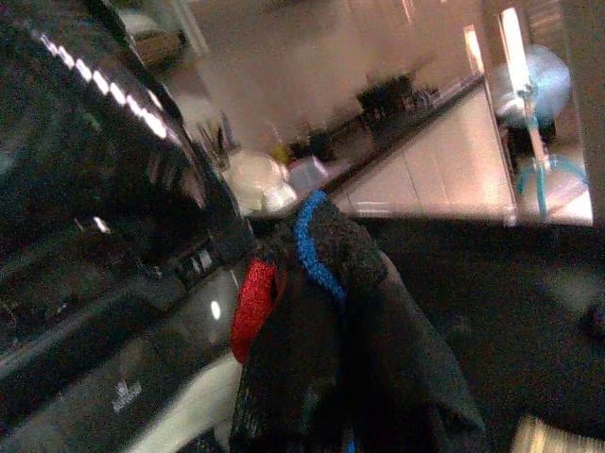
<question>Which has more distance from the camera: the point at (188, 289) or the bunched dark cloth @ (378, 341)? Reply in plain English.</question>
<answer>My answer is the point at (188, 289).</answer>
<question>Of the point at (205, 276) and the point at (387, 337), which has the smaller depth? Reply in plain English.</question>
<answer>The point at (387, 337) sits closer.</answer>
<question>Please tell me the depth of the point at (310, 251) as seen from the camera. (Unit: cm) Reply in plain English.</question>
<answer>The depth is 8.1 cm.</answer>
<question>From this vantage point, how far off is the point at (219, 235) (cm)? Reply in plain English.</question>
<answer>Around 44.0 cm.</answer>
